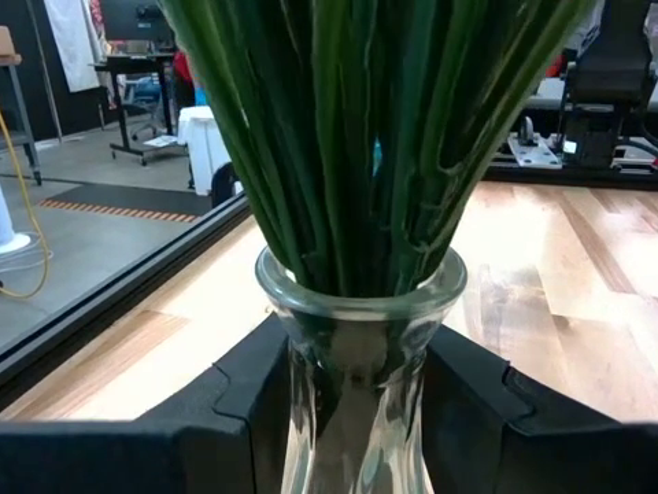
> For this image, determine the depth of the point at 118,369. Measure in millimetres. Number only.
240
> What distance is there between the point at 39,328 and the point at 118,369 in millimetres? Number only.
58
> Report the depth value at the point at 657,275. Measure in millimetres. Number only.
338
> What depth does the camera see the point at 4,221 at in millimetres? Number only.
2352
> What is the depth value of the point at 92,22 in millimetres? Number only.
4279
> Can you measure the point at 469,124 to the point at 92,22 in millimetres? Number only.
5315
